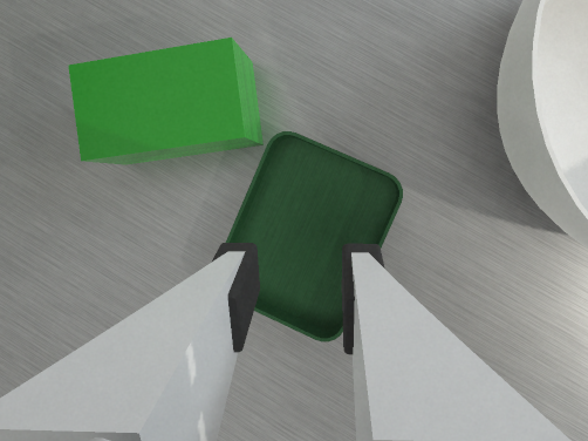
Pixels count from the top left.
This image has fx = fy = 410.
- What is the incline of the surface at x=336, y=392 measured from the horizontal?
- 0°.
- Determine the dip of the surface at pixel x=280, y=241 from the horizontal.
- 0°.
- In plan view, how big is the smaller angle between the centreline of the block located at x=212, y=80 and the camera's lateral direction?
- 8°.
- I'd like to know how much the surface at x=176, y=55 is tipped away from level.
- 0°.
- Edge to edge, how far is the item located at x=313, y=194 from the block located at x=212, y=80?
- 0.5 cm.
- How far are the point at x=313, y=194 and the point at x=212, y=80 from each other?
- 7.3 cm.
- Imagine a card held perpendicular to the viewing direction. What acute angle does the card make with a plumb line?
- 80°.
